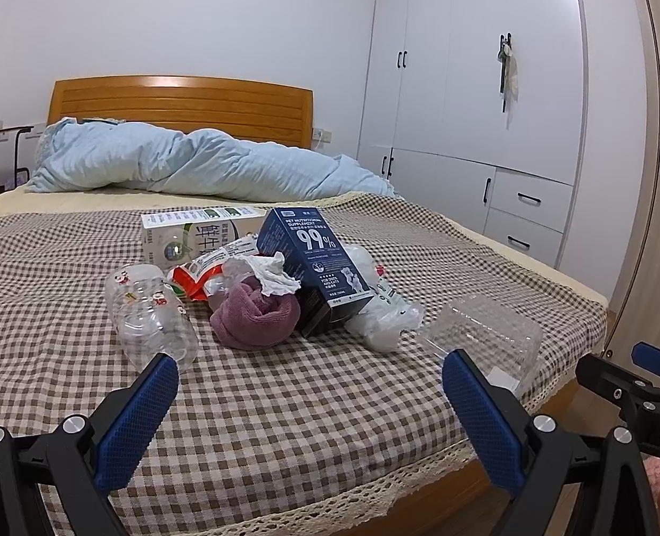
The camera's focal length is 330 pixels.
- camera to the white milk carton @ x=186, y=233 distance pls
- Roughly 0.447 m.
- For this photo, is the spot at x=144, y=35 or the rolled mauve cloth @ x=258, y=316 closer to the camera?
- Pretty sure it's the rolled mauve cloth @ x=258, y=316.
- Which has the larger distance to the camera, the wooden headboard @ x=183, y=103 or the dark blue carton @ x=322, y=268?
- The wooden headboard is farther.
